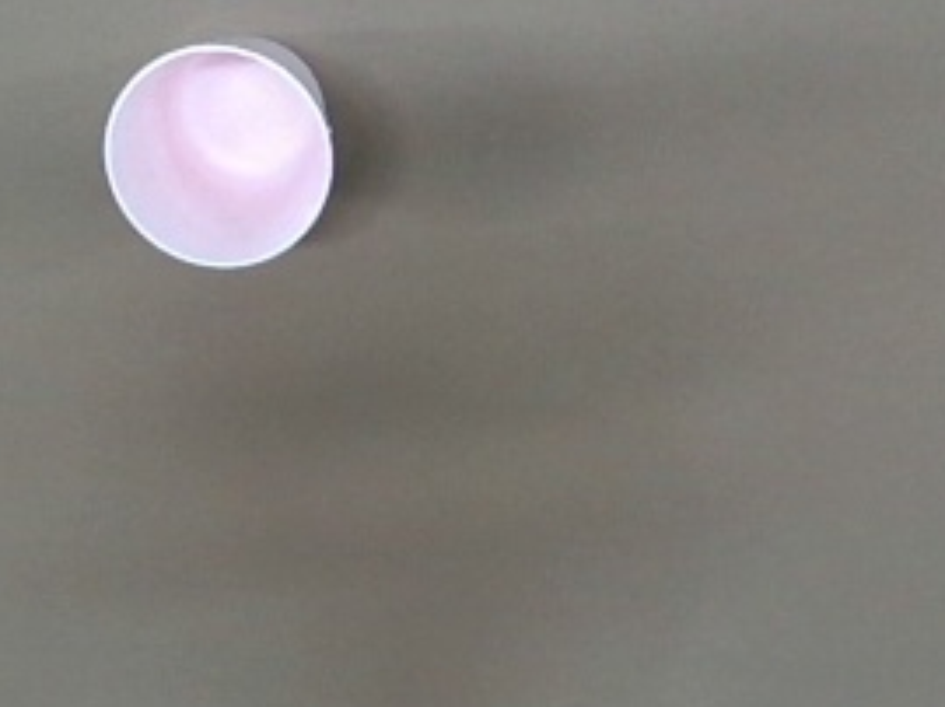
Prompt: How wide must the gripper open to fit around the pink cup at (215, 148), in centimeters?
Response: Something like 8.3cm.

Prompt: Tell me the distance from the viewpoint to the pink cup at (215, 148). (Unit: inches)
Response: 20.8in, roughly.

